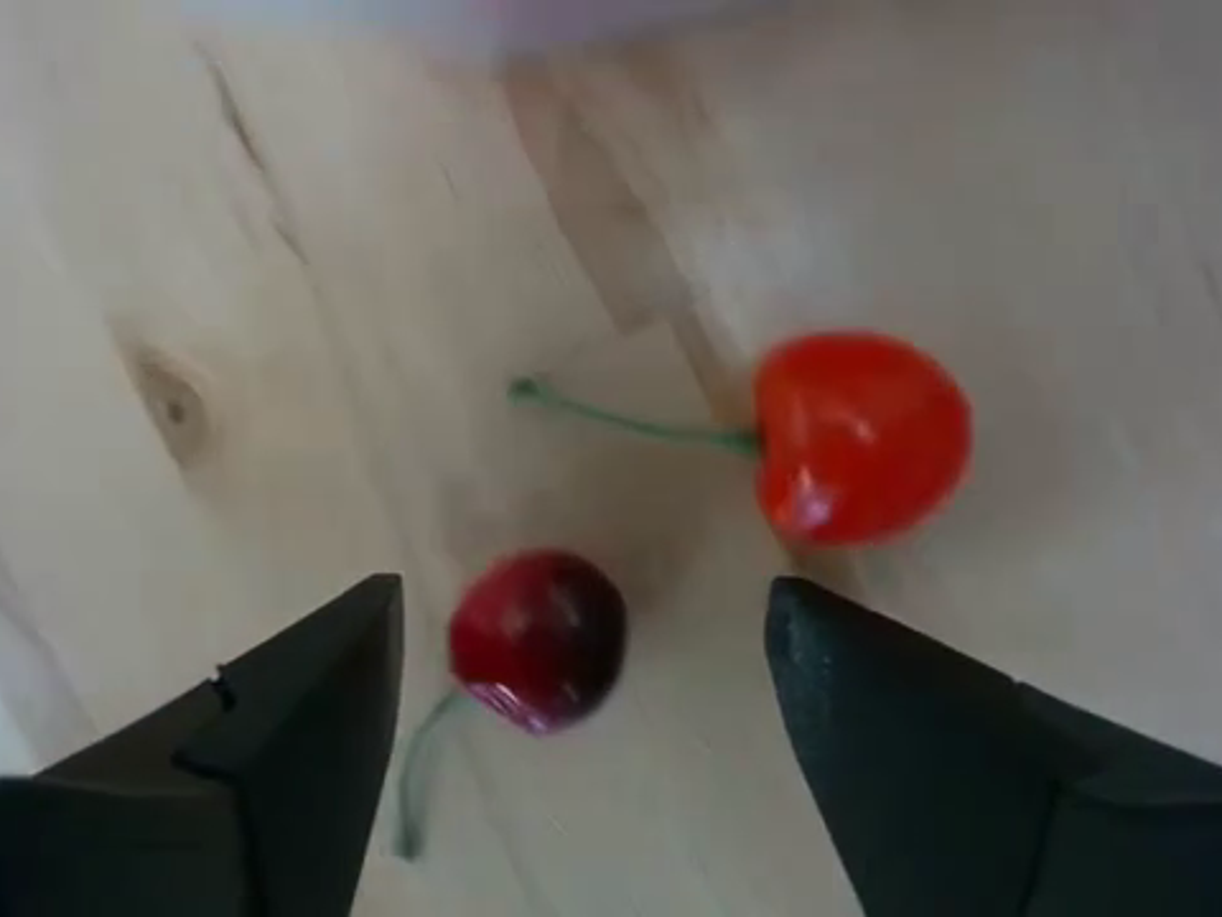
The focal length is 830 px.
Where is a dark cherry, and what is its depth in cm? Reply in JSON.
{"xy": [538, 640], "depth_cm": 10.0}
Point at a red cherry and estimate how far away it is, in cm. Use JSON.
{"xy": [861, 434], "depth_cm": 9.3}
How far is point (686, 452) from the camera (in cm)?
11.4
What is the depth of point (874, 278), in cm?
10.9
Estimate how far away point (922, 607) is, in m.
0.11
